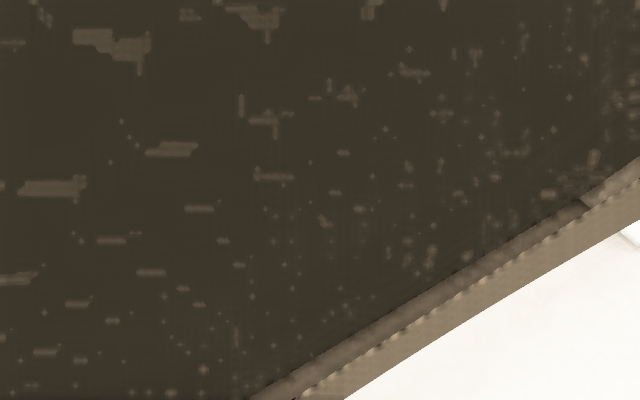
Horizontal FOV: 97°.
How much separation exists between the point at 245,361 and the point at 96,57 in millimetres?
483

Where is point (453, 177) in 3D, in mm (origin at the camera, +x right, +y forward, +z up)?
(119, 251, 20)

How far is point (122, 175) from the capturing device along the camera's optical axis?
0.296 ft

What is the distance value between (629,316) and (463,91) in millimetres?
1842

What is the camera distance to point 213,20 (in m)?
0.070

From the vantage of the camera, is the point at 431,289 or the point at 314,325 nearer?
the point at 314,325

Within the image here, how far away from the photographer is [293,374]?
1.101 meters

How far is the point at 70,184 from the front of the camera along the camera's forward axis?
8.4 centimetres

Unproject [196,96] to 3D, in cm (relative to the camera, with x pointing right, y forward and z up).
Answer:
(-3.6, 8.2, 3.0)

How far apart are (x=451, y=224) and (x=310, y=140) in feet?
1.158

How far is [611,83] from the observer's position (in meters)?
0.266

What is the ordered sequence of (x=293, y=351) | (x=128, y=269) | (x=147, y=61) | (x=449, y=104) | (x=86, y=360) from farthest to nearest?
(x=293, y=351), (x=86, y=360), (x=449, y=104), (x=128, y=269), (x=147, y=61)

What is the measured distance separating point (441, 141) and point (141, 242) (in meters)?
0.177

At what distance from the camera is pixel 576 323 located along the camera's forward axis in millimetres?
1254

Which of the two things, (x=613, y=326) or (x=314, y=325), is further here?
(x=613, y=326)

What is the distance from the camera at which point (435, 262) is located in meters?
0.661

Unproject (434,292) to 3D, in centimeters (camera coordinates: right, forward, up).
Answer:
(53.0, 130.5, -42.8)

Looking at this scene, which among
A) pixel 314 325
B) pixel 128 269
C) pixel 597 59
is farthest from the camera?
pixel 314 325

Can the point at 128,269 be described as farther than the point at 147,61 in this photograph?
Yes

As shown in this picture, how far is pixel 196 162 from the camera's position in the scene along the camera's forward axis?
0.100 m

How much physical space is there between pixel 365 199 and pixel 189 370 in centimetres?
29.2

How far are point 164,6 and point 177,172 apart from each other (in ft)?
0.171

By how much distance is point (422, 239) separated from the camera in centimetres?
39.0
